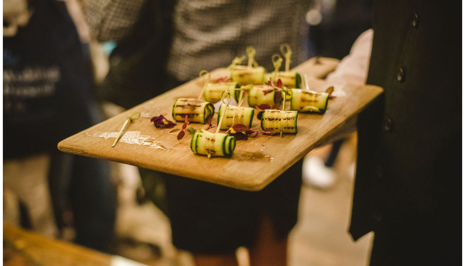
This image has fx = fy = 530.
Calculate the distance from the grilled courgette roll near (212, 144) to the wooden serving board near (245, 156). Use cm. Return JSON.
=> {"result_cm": 3.4}
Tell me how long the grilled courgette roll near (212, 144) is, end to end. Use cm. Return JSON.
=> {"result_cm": 4.3}
